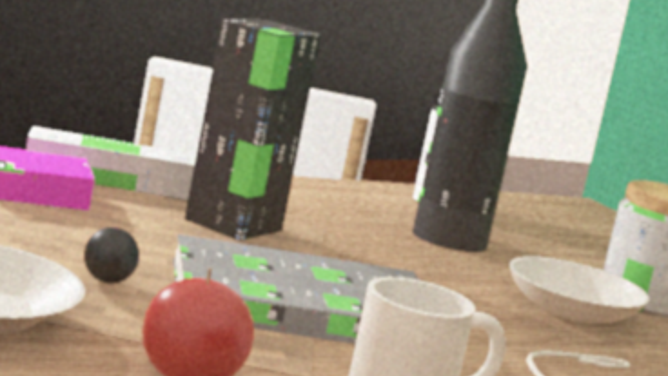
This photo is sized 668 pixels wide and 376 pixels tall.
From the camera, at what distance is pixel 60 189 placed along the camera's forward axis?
3.821 ft

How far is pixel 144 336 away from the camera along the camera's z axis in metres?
0.84

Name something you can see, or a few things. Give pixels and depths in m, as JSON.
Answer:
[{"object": "ball", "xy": [111, 255], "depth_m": 0.979}, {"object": "box", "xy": [39, 178], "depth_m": 1.156}]

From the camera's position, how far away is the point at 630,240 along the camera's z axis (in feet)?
4.03

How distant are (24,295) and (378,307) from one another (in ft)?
0.84

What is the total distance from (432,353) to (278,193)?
0.41m

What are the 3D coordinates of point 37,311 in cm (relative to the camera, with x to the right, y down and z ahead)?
(-20.2, 8.4, 90.0)

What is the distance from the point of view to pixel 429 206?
4.320 ft

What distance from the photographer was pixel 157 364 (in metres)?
0.83

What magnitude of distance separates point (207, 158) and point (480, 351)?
0.31 meters

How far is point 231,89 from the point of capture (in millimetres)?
1173

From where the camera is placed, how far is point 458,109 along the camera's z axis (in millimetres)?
1288

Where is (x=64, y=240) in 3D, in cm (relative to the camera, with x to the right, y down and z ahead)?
(-22.1, 4.4, 108.1)

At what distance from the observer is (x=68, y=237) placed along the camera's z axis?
109.3 cm
